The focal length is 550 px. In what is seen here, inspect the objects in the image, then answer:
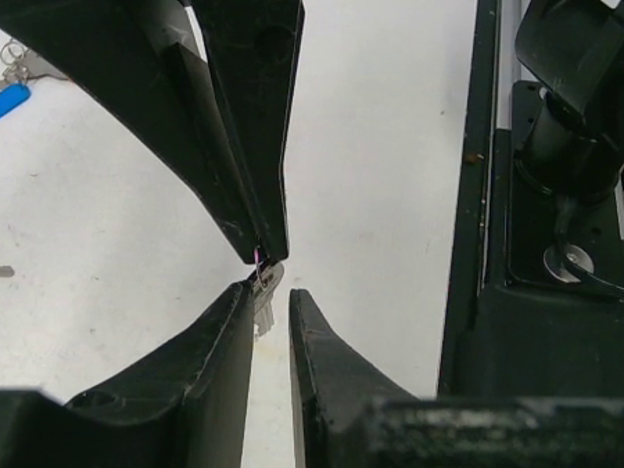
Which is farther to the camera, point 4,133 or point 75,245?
point 4,133

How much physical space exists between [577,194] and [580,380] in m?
0.128

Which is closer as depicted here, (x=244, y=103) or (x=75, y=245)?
(x=244, y=103)

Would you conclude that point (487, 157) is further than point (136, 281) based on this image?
Yes

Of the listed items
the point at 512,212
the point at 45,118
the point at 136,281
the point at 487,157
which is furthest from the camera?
the point at 45,118

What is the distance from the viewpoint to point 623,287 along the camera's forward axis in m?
0.331

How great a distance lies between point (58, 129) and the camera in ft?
1.426

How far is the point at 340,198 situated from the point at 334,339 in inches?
11.38

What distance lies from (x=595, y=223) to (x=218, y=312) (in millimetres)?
323

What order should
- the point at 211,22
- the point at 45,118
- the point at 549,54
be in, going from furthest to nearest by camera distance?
1. the point at 45,118
2. the point at 549,54
3. the point at 211,22

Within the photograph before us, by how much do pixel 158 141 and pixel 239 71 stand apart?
26mm

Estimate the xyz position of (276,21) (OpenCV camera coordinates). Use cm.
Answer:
(-0.7, -3.9, 9.9)

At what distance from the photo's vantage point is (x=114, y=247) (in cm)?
36.5

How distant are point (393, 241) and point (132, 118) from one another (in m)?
0.271

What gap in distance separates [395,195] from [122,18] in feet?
1.027

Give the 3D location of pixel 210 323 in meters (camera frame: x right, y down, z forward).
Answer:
(-0.021, 0.018, 0.111)

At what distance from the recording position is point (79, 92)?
46.2 centimetres

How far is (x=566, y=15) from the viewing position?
28.8 centimetres

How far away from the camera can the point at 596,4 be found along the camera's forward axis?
0.895 ft

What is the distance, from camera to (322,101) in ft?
1.481

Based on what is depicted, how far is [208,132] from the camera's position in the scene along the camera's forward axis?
0.414ft

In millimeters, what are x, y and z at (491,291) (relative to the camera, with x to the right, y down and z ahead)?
(111, 36, 344)

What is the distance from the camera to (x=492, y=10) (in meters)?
0.537
